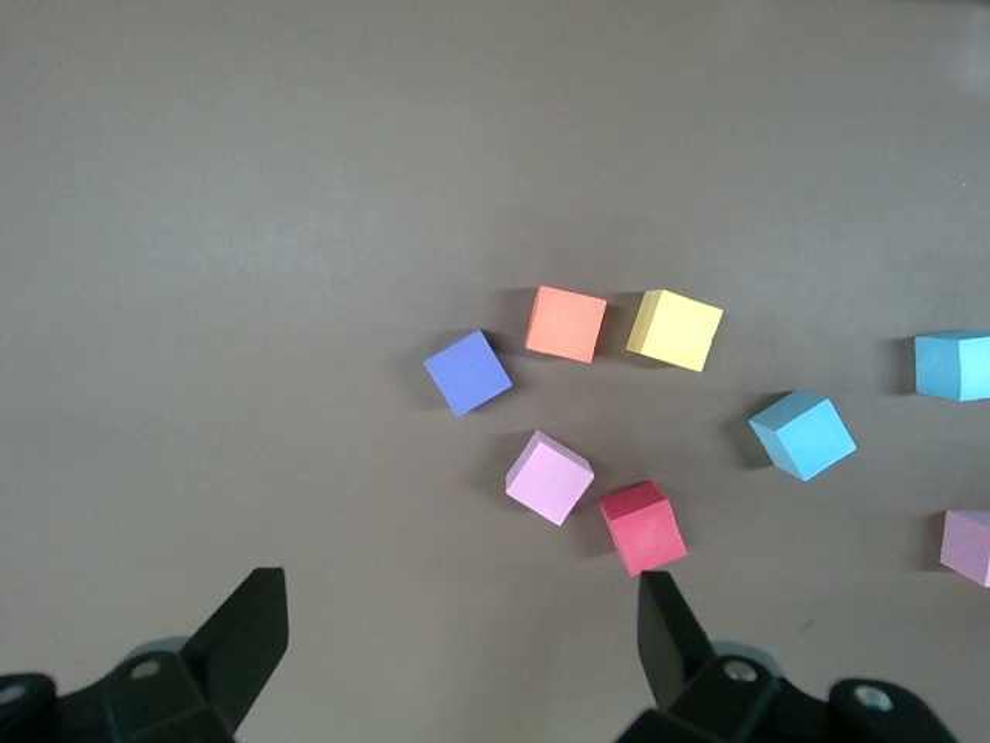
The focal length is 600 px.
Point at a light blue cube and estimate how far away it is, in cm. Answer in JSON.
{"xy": [950, 359], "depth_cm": 57.9}
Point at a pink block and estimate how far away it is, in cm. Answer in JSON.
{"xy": [548, 479], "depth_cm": 57.0}
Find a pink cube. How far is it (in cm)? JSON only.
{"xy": [967, 527], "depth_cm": 62.2}
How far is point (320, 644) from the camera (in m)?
0.65
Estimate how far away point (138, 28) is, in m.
0.57
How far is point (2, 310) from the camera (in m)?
0.59
